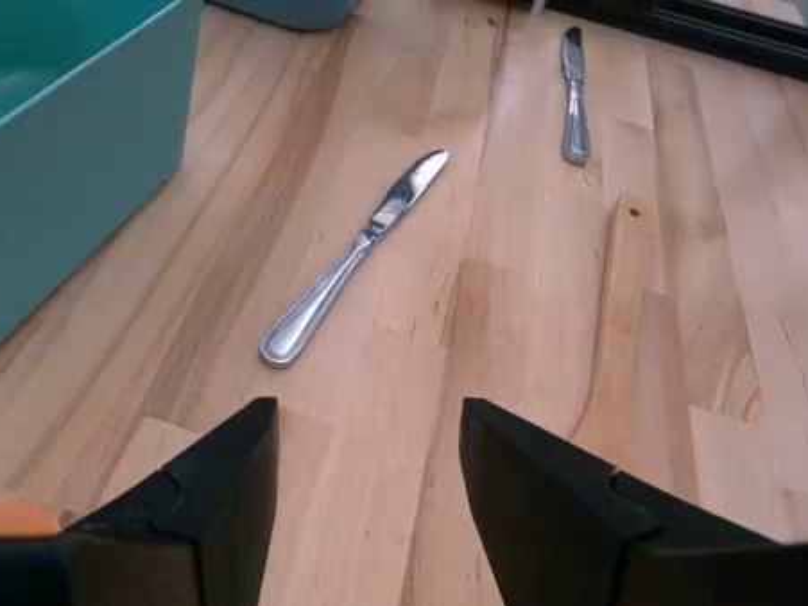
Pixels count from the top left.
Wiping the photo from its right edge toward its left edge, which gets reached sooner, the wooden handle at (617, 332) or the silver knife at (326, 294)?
the wooden handle

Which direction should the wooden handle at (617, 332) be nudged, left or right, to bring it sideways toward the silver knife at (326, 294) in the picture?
left

